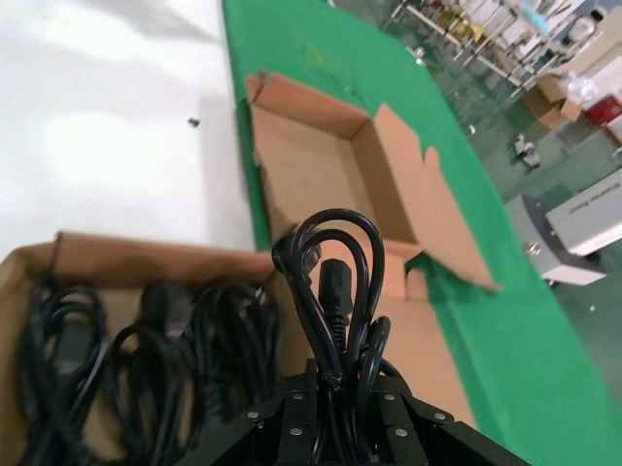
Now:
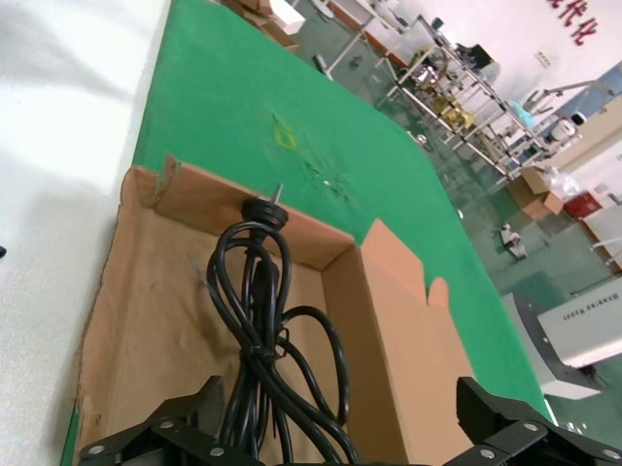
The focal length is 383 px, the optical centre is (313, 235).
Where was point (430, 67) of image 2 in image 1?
out of view
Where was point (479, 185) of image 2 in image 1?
[493, 101]
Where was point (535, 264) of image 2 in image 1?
[552, 174]
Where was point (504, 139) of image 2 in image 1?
[518, 48]
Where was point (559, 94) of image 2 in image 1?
out of view
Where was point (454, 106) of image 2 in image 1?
[462, 18]
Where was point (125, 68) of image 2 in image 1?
[209, 21]
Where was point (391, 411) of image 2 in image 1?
[397, 197]
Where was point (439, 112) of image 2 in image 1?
[447, 27]
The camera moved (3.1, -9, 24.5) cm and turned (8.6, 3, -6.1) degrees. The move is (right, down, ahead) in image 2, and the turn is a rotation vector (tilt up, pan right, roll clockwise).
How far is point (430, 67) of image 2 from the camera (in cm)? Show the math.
Match in image 1: out of view, so can't triangulate
Depth by eye ≈ 442.9 cm
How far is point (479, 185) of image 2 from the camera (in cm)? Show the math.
Match in image 1: (493, 101)
Lens distortion: small
With the camera's turn undone = (493, 101) rotated by (-8.6, -3, 6.1) degrees = (473, 182)
Shift in x = 473 − 479 = -6 px, too small to triangulate
Depth by eye ≈ 426.6 cm
